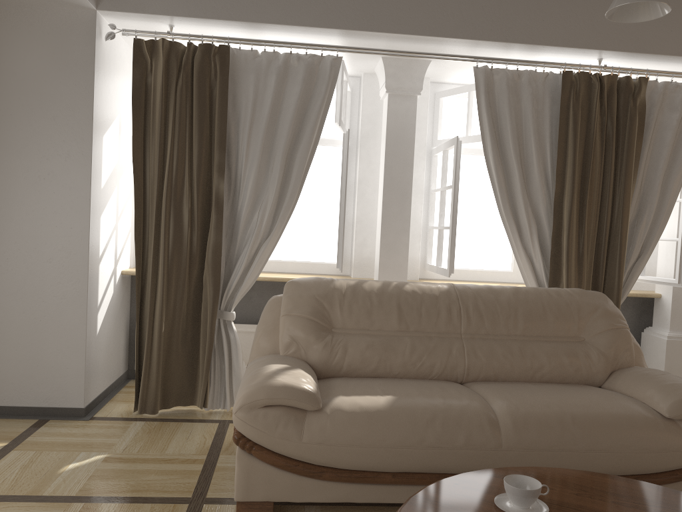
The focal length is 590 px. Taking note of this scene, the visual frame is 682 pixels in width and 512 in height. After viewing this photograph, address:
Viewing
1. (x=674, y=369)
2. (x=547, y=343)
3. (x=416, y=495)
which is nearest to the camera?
(x=416, y=495)

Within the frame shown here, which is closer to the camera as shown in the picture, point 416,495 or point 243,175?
point 416,495

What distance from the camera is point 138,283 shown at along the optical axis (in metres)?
3.49

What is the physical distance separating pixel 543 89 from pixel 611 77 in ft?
1.36

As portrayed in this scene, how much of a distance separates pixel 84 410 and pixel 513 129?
3.05 m

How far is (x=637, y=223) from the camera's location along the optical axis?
150 inches

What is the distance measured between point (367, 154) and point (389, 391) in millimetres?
2253

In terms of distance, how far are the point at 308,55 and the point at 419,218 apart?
4.84 ft

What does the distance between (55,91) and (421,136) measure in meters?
2.44

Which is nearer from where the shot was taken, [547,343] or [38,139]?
[547,343]

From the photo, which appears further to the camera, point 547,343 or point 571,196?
point 571,196

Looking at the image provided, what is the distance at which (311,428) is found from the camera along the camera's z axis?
2.27 metres

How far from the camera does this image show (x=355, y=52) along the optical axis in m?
3.57

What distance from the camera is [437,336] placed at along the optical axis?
9.53 feet

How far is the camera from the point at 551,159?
370 centimetres

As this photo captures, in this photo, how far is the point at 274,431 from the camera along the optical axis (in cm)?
224

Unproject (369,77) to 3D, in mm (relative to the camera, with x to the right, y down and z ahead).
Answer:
(207, -1306, 4314)

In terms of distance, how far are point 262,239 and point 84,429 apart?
1444 mm

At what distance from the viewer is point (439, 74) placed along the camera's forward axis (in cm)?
424

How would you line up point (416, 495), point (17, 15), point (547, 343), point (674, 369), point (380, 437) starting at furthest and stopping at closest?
point (674, 369)
point (17, 15)
point (547, 343)
point (380, 437)
point (416, 495)

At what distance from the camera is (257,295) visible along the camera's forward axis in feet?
14.2

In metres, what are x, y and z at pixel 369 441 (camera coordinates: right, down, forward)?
(0.11, 0.71, 2.28)

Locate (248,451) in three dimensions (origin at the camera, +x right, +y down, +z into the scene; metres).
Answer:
(-0.36, 0.75, 2.27)
